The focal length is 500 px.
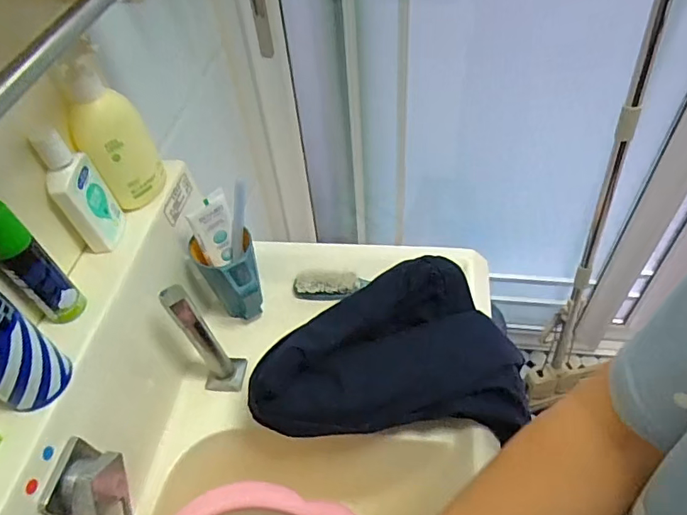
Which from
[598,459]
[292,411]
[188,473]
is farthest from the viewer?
[188,473]

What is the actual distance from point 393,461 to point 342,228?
2.616ft

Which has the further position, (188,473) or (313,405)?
(188,473)

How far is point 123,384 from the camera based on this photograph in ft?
1.888

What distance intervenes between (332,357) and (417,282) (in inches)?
4.87

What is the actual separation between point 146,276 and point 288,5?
1.773 ft

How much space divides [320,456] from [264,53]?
695mm

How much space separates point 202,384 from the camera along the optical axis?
60.4 centimetres

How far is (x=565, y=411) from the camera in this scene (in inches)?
12.27

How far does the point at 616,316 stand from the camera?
1.431m

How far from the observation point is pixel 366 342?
0.526m

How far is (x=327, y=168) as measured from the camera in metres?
1.177

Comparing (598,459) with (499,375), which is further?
(499,375)

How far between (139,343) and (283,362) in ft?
0.647

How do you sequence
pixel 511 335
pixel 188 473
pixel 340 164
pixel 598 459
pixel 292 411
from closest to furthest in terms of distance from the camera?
pixel 598 459, pixel 292 411, pixel 188 473, pixel 340 164, pixel 511 335

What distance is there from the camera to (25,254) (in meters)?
0.422

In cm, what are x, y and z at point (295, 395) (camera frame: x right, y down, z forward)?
(-4.8, 13.7, 49.8)

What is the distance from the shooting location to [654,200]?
1114 millimetres

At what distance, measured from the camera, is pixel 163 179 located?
57.9 centimetres

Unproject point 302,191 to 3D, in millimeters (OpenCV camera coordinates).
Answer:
(-98, -157, 1203)

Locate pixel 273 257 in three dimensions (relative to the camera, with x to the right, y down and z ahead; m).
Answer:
(-0.095, 0.001, 0.689)

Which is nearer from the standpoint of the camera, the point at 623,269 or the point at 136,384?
the point at 136,384

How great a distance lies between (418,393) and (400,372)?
28mm
